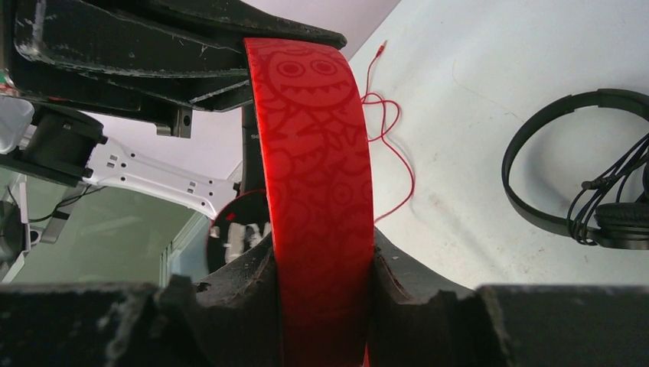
Query: The black headphones seen at (621, 217) is on the left or the right of the end effector?
Result: right
Query: By how much should the gripper move forward to bring its tips level with the black headphones seen at (621, 217)? Roughly is fine.
Result: 63 mm
